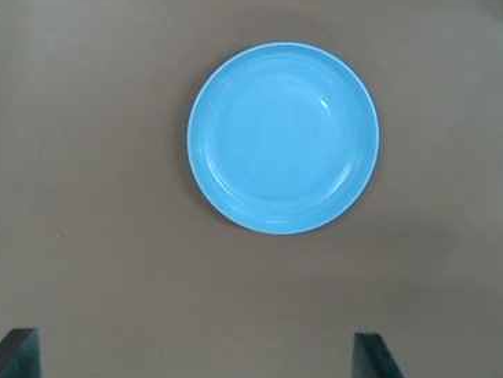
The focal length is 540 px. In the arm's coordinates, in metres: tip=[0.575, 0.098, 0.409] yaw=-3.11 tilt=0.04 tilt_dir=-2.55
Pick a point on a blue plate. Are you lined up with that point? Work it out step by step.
Blue plate: at (283, 131)
Where the gripper would land: (211, 171)
Gap right in the image ~ 0.077 m
Gap up in the image ~ 0.041 m
Image right, in the arm's axes = (cos(yaw), sin(yaw)) = (cos(-3.11), sin(-3.11)) = (-1.000, -0.032)
Image up, in the arm's axes = (-sin(yaw), cos(yaw)) = (0.032, -1.000)
Move = gap right * image right + gap up * image up = 0.077 * (-1.000, -0.032) + 0.041 * (0.032, -1.000) = (-0.076, -0.043) m
Goal = tip + move = (0.575, 0.098) + (-0.076, -0.043) = (0.499, 0.055) m
Length of the move = sqrt((-0.076)**2 + (-0.043)**2) = 0.087 m
Lined up (within 0.02 m)? 0.087 >= 0.02, so no
